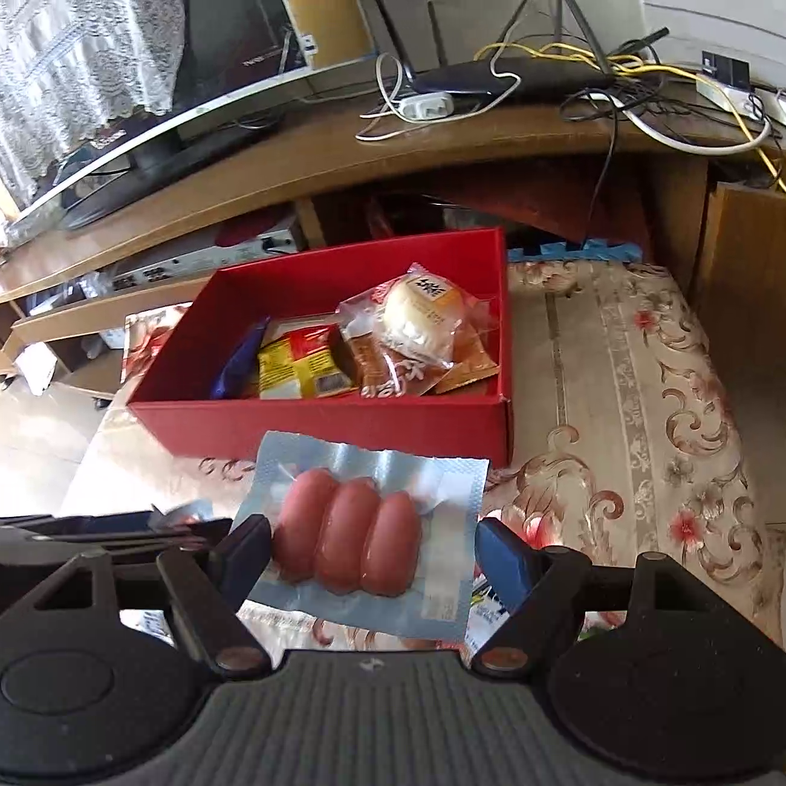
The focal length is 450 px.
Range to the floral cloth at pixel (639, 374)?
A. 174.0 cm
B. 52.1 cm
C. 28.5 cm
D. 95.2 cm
C.
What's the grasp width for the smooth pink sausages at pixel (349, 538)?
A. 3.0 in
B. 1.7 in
B.
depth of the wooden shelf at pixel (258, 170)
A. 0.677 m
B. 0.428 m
B.
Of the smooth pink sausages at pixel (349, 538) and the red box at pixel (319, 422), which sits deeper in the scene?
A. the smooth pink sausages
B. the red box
B.
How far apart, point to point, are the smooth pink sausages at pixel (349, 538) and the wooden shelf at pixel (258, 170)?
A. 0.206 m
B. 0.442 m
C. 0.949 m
B.
